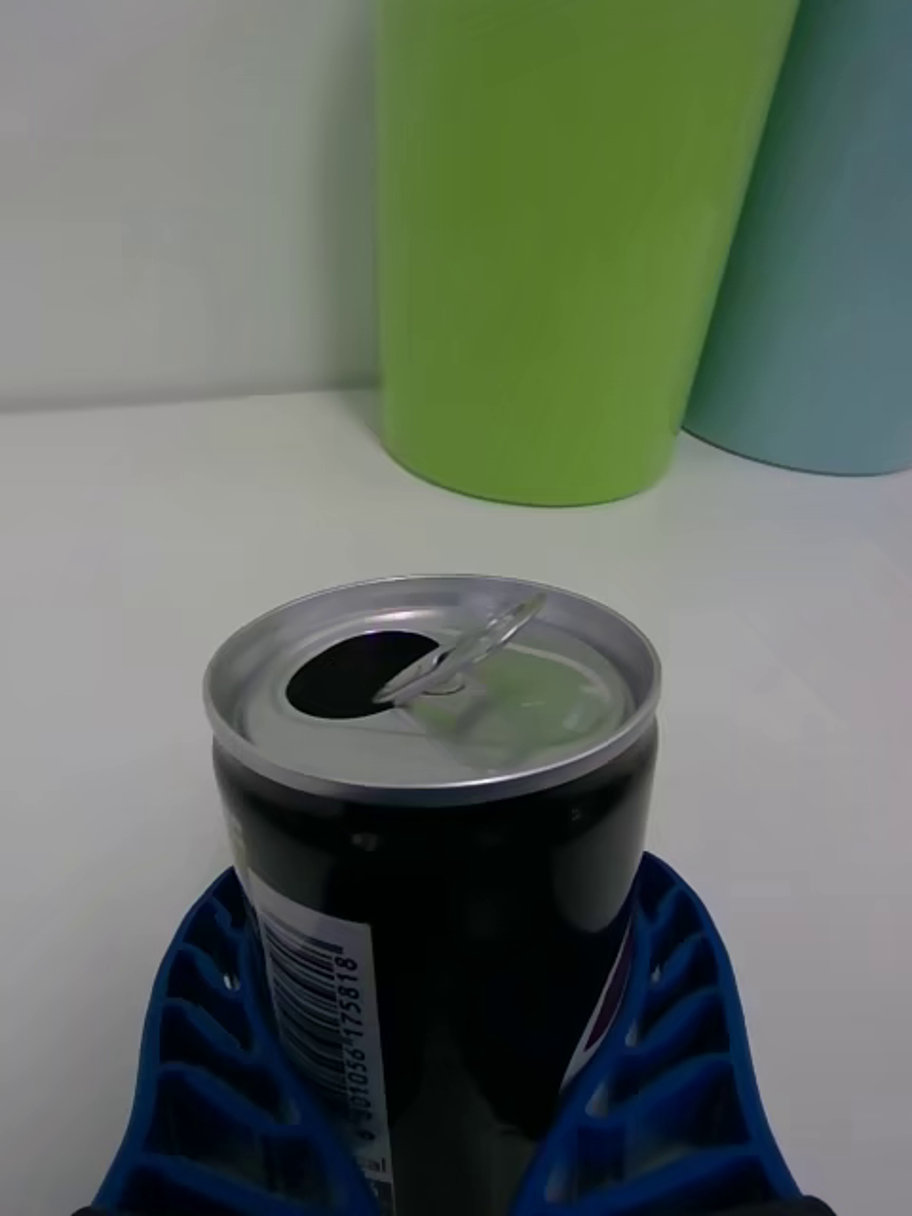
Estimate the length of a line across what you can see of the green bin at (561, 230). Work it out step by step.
True span ≈ 14.4 cm
Opposite edges: (377, 253), (726, 253)
Span in pixels = 726 - 377 = 349 px
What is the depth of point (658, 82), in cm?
23.9
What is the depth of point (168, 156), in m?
0.336
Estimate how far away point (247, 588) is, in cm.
27.4
